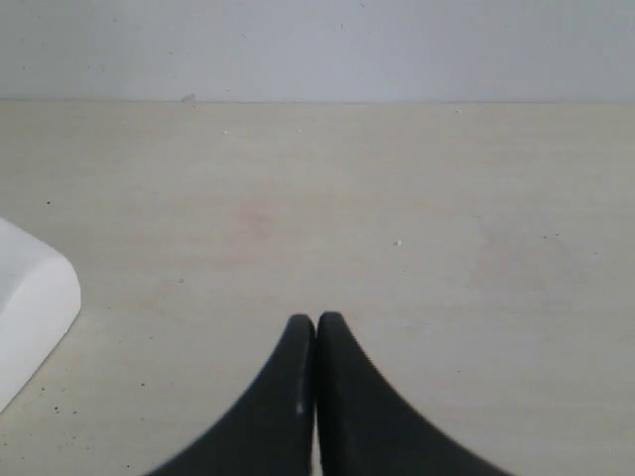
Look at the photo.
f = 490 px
Find which of the spot at (x=169, y=229) and the spot at (x=623, y=23) lies farther from the camera. Reply in plain English.
Probably the spot at (x=623, y=23).
What depth would a depth sensor at the camera report for the spot at (x=290, y=300)? [cm] Reply in plain English.
It's about 37.5 cm away.
Does the spot at (x=244, y=283) lie beyond 20 cm of the camera?
yes
Looking at this photo, what's the depth of the spot at (x=495, y=254)? [cm] Reply in plain English.
About 41.5 cm.
